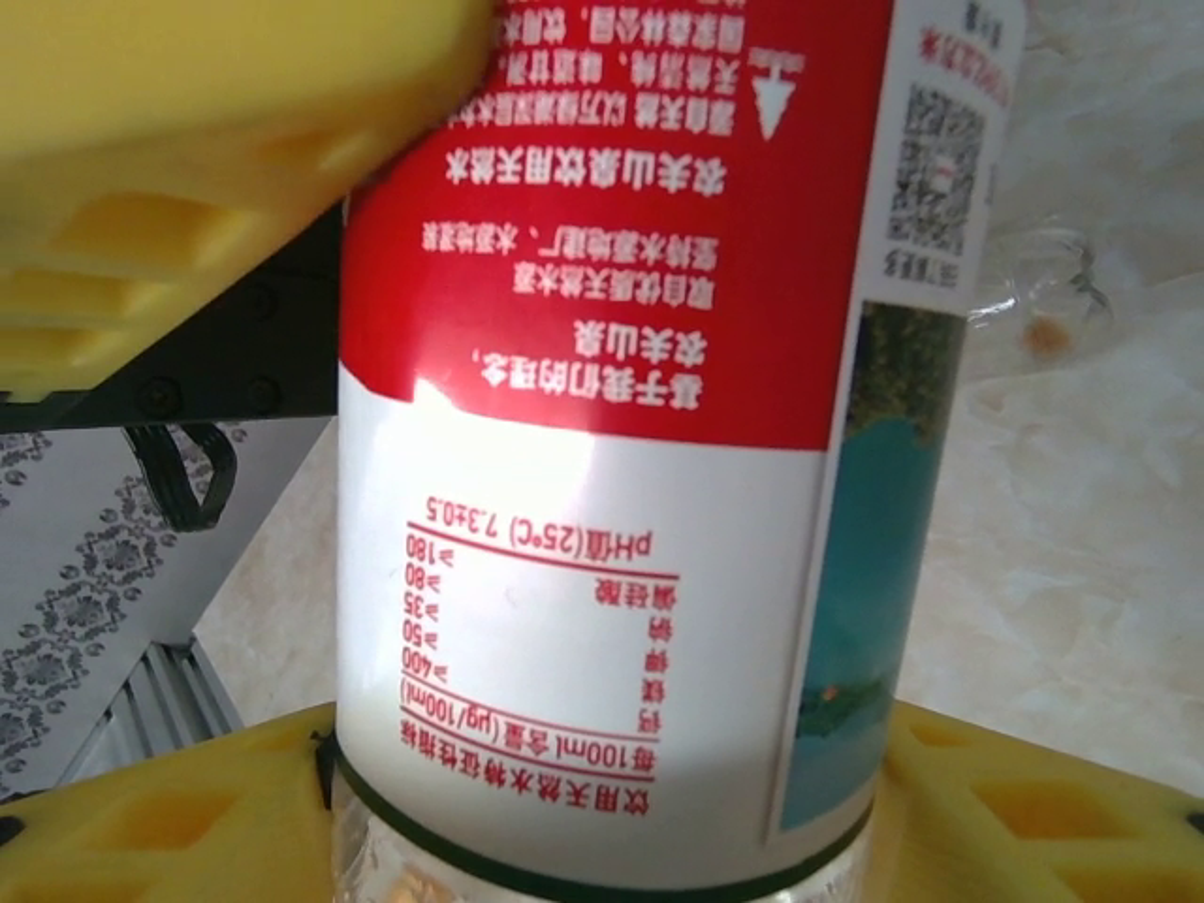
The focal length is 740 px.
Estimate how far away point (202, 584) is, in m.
0.734
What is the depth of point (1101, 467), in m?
0.277
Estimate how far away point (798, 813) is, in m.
0.065
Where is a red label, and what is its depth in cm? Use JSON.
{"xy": [616, 253], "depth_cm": 5.1}
